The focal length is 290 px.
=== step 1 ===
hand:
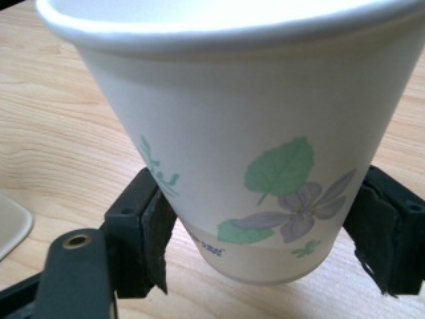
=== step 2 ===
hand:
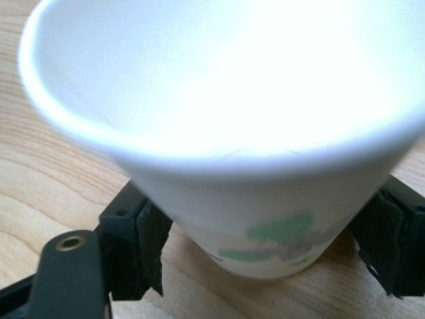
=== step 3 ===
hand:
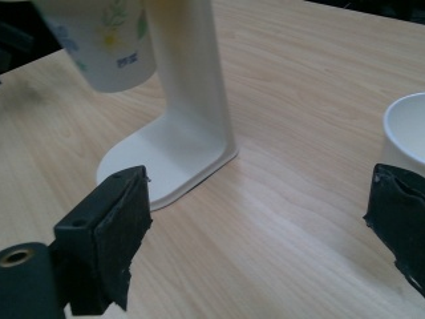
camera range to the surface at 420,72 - 0.324 m
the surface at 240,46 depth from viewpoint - 0.441 m
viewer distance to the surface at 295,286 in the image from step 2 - 0.095 m
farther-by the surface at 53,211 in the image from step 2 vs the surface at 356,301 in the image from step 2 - 0.039 m
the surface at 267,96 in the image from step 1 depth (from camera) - 0.037 m
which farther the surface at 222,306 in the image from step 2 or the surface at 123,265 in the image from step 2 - The surface at 222,306 in the image from step 2
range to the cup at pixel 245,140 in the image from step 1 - 0.044 m
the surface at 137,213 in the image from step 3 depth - 0.090 m
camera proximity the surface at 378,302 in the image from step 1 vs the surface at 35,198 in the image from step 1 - The surface at 378,302 in the image from step 1
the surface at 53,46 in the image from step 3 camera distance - 0.560 m
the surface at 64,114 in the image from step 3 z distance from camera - 0.391 m
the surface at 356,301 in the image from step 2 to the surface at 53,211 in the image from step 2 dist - 0.123 m
